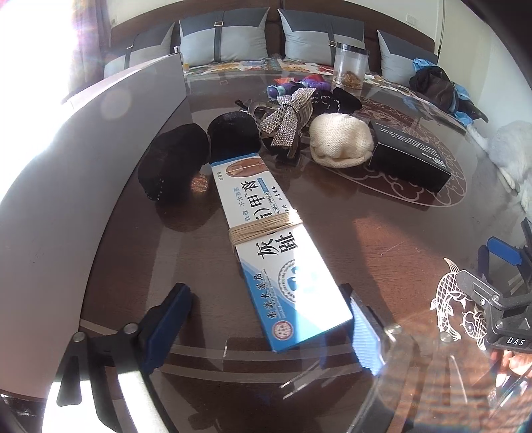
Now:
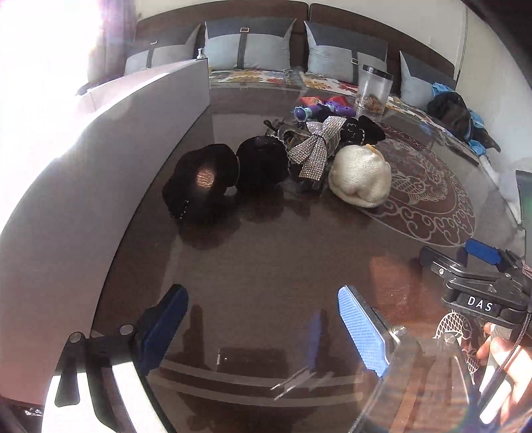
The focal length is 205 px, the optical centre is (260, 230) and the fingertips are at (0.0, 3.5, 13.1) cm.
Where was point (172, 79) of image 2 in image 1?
[145, 74]
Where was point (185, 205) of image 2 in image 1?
[160, 185]
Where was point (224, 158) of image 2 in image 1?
[195, 136]
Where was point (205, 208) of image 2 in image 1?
[182, 187]
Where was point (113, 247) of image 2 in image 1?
[97, 236]
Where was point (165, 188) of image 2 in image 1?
[139, 171]
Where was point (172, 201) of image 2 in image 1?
[148, 182]
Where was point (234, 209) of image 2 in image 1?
[212, 187]
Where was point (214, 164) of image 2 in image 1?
[185, 142]
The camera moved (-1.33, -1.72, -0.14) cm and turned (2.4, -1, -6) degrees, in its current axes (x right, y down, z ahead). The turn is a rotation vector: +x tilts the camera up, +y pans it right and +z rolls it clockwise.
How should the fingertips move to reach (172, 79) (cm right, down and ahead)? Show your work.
In image 1: (145, 74)
Lens distortion: too large to triangulate
Depth by eye ≈ 18.3 cm
Right of the camera ≈ -10.8 cm
Down from the camera ≈ -18.5 cm
Offset = (right, down, depth) − fingertips = (-10.8, -18.5, 18.3) − (0.0, 3.5, 13.1) = (-10.8, -22.0, 5.2) cm
Is that point where the fingertips would close? no
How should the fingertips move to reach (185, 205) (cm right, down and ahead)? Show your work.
In image 1: (160, 185)
Lens distortion: too large to triangulate
Depth by eye ≈ 14.5 cm
Right of the camera ≈ -5.6 cm
Down from the camera ≈ -1.9 cm
Offset = (right, down, depth) − fingertips = (-5.6, -1.9, 14.5) − (0.0, 3.5, 13.1) = (-5.6, -5.4, 1.4) cm
Is that point where the fingertips would close? no
